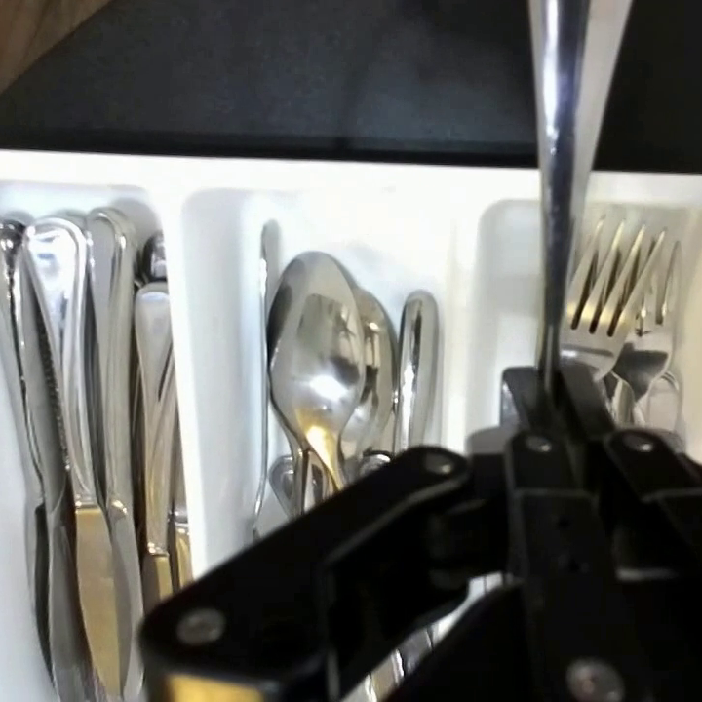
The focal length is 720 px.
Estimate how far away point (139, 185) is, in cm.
24.0
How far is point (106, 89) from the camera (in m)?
0.26
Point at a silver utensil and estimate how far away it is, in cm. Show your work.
Location: (313, 315)
Opposite edges: (313, 251), (318, 468)
Span in pixels = √((318 - 313)² + (468 - 251)²) = 217 px
True span ≈ 8.3 cm
Depth = focal length · true span / span in pixels = 720 · 8.3 / 217 = 27.5 cm
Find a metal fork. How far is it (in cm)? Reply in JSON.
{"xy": [616, 254], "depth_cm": 25.3}
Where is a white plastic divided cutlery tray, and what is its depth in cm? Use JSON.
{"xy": [430, 227], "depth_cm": 25.7}
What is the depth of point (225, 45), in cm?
25.1
